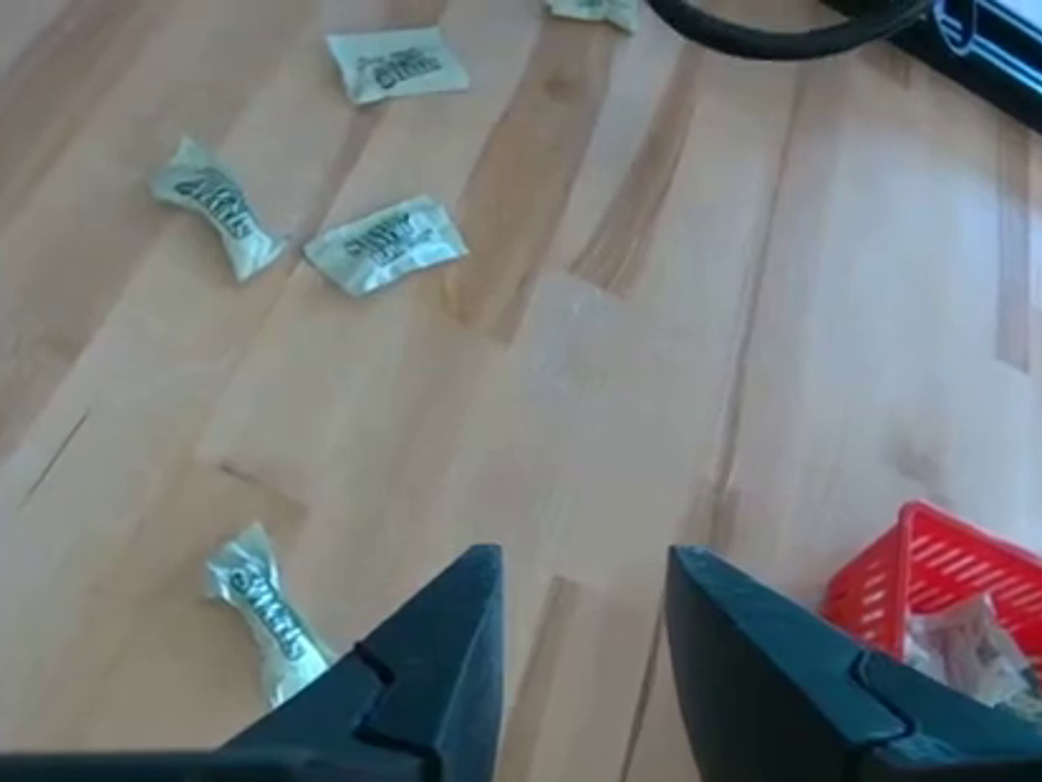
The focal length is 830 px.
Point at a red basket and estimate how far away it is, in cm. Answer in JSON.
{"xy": [929, 563], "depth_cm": 31.3}
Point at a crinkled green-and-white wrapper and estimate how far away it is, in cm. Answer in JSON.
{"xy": [190, 185], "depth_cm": 29.8}
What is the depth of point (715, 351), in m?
0.36
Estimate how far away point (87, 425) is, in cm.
26.0
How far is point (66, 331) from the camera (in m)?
0.27
